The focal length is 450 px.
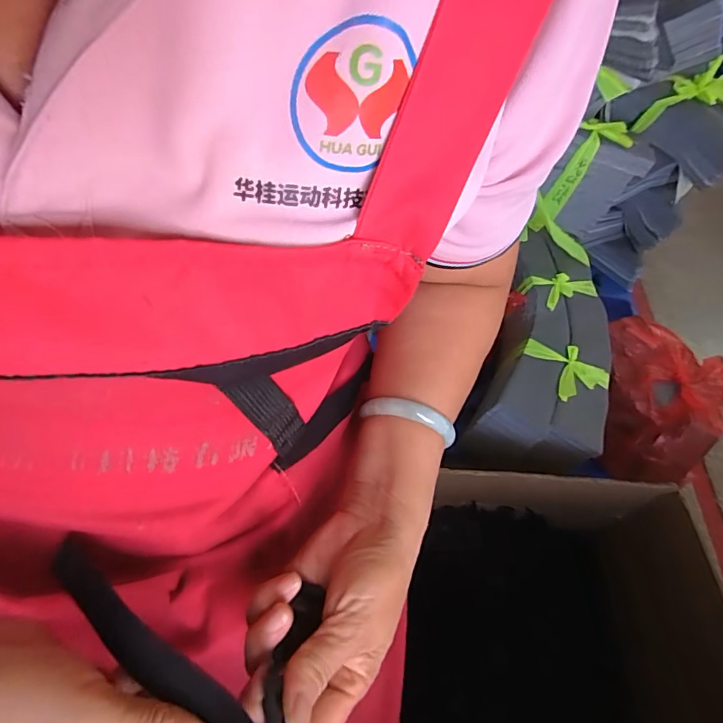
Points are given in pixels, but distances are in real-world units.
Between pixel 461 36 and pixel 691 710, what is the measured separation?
1009 millimetres

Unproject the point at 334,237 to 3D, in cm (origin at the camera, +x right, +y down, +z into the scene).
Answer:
(-1.1, -4.8, 17.6)

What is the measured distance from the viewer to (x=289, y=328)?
0.194 meters

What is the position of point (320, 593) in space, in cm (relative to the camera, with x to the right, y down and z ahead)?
(-2.5, 13.5, 25.8)

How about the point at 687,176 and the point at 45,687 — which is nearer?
the point at 45,687

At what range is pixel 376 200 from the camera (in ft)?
0.567

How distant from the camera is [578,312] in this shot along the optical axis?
3.302ft

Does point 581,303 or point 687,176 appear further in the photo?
point 687,176

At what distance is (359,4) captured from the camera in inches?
5.65

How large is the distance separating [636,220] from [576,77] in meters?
1.231

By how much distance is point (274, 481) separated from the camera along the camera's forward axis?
0.945 feet

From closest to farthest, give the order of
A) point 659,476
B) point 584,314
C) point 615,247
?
point 659,476 < point 584,314 < point 615,247

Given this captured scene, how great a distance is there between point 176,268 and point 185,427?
10.1 cm

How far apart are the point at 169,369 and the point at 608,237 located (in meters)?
1.406

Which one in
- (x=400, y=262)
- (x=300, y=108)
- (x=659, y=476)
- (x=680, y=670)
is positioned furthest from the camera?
(x=659, y=476)

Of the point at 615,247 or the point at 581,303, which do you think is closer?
the point at 581,303

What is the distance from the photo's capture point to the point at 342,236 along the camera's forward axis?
0.177 m

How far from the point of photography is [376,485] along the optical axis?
0.961 feet

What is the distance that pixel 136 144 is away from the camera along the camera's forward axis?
0.146m

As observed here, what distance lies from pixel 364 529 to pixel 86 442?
161mm

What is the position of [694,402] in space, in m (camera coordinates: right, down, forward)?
(0.646, 0.082, 0.945)

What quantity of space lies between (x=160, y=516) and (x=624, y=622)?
3.165 ft

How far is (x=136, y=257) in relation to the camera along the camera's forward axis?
150mm
